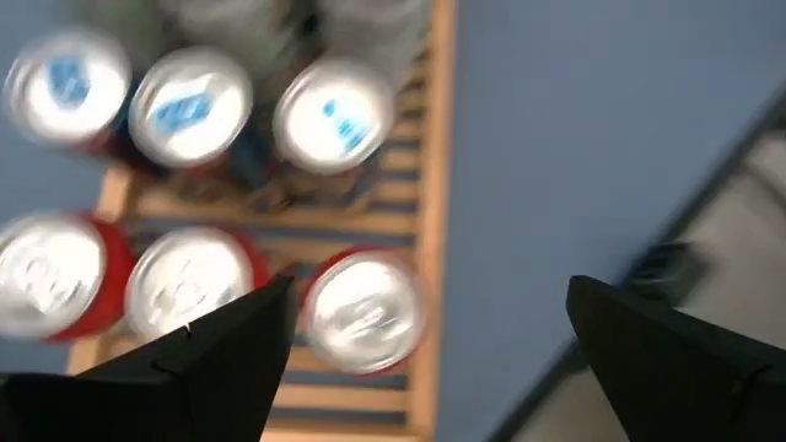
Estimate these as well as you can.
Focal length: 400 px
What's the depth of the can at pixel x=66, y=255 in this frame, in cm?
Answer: 14.0
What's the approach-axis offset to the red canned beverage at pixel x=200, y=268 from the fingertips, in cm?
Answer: 4.5
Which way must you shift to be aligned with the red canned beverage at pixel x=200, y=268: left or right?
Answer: left
